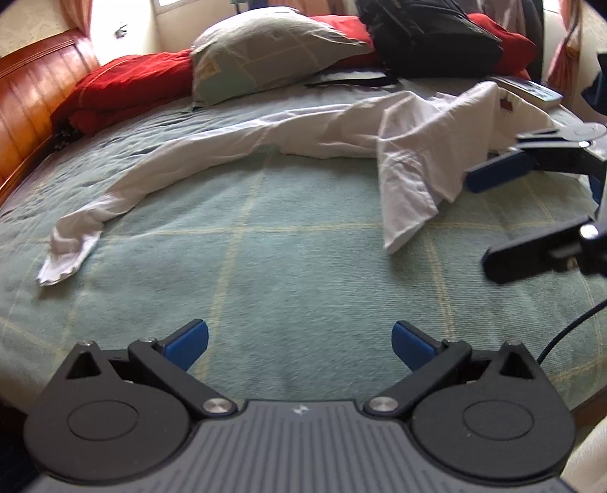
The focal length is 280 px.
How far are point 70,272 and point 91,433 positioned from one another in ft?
0.879

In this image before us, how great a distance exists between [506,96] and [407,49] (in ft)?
1.144

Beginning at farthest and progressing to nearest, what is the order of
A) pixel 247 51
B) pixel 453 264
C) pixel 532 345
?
1. pixel 247 51
2. pixel 453 264
3. pixel 532 345

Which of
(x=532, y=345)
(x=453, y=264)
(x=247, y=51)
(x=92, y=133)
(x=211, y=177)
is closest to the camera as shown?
(x=532, y=345)

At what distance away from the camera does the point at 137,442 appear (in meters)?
0.042

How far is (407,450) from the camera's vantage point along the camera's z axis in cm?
4.3

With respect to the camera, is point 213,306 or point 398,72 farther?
point 398,72

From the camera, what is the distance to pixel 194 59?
2.026 feet

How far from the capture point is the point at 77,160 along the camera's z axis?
0.538 meters

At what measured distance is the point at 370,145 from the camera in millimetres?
291

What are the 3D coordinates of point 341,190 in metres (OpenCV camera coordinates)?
(0.039, -0.063, 0.267)

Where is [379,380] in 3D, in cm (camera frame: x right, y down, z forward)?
(4.6, 7.3, 14.8)

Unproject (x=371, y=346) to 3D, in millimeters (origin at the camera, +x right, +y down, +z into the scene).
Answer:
(43, 56, 161)

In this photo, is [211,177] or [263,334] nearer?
[263,334]

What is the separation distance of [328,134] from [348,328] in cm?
23.6

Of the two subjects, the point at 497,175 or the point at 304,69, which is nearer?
the point at 497,175

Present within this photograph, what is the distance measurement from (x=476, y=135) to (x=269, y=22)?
0.654 meters

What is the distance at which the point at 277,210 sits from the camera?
0.257 m

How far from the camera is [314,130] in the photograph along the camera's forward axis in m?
0.315

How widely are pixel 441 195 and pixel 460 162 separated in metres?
0.050

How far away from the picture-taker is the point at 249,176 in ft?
1.005

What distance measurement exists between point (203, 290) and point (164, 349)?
0.380 ft

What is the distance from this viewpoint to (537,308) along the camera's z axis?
153 mm
